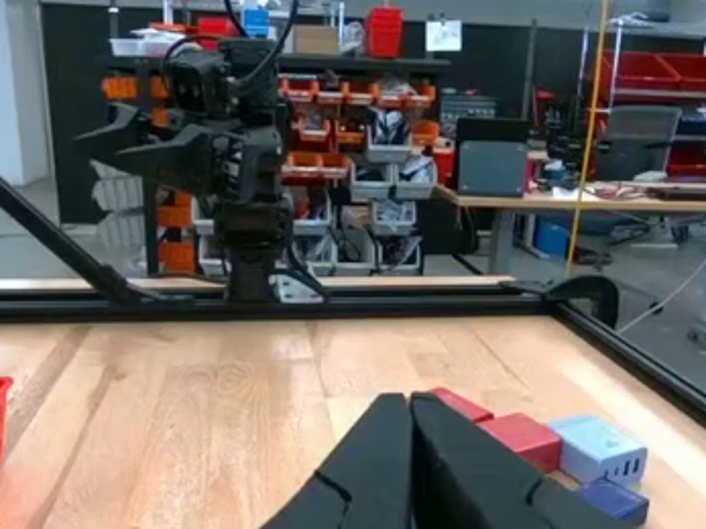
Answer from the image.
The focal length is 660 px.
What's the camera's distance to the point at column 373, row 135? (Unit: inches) It's 92.2 in away.
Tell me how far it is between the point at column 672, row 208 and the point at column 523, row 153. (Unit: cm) My estimate is 59.9 cm.
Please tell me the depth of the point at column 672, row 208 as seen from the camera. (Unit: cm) About 243.9 cm.
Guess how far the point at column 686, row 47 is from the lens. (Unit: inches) Maybe 197.1 in.
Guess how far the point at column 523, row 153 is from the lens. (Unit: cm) Approximately 236.2 cm.
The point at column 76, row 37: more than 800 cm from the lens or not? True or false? false
